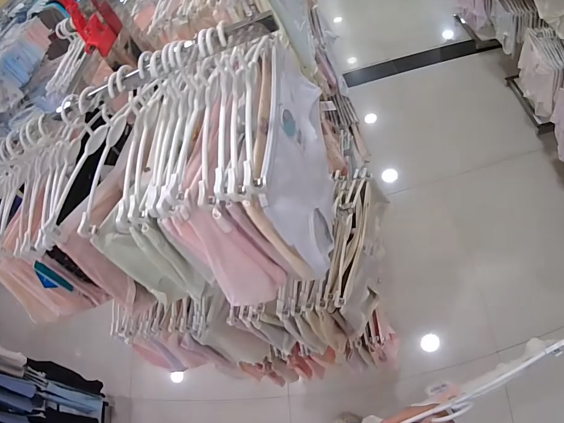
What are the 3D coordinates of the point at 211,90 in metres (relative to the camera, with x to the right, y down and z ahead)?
(-0.075, -0.125, 0.376)

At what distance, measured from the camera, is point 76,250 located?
1.291 ft

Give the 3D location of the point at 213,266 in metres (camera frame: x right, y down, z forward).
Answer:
(-0.066, 0.054, 0.363)

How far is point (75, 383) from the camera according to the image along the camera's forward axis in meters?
1.25

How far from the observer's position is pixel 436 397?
39.9 cm

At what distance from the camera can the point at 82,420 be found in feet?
3.81

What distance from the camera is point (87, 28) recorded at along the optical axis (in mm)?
445

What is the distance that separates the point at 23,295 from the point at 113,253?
0.738 ft

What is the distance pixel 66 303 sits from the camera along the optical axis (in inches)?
20.00

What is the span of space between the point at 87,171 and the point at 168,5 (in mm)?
366

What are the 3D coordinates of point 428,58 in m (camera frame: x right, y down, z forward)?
(0.870, -0.894, 1.976)

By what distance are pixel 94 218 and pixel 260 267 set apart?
0.687 feet

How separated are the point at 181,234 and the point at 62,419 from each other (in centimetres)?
128.8

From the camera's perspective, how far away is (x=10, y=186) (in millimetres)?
460

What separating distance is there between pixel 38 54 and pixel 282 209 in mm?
1919

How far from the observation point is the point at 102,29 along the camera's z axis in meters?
0.46

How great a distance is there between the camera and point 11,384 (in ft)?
2.90
